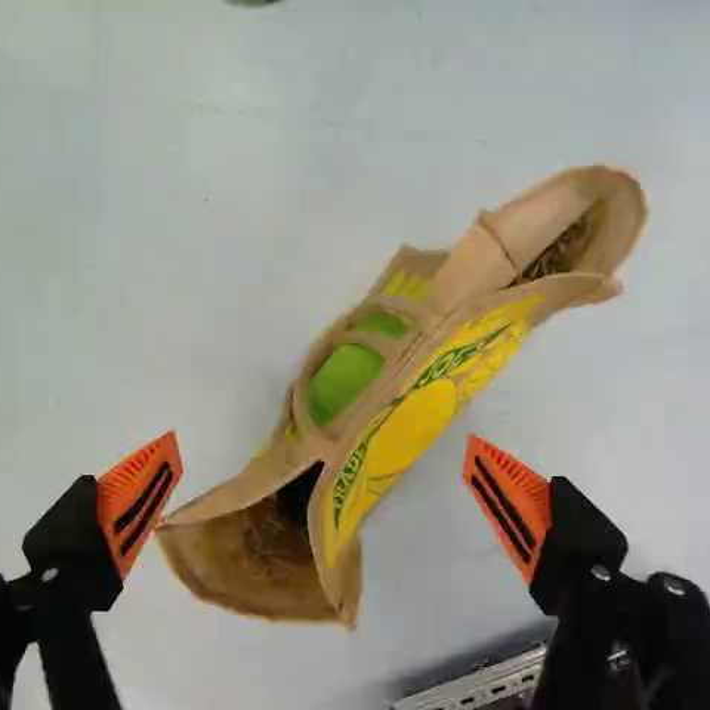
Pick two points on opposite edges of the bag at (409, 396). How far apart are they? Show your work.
Physical span ~ 44.9 cm
Endpoints: (227, 608), (606, 169)
Span in pixels = sqrt((606 - 227)**2 + (608 - 169)**2) = 580 px
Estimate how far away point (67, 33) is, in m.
0.588
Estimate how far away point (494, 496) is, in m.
0.151
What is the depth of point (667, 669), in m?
0.087
